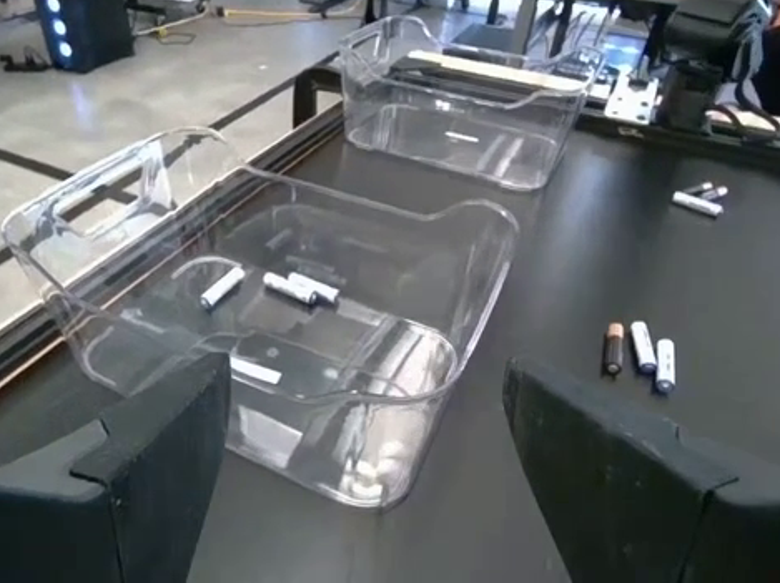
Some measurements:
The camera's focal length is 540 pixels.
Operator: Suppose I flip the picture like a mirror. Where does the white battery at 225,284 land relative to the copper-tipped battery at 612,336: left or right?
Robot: right
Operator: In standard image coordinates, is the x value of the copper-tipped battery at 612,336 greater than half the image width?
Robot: yes
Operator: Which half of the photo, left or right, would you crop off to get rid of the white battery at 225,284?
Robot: left
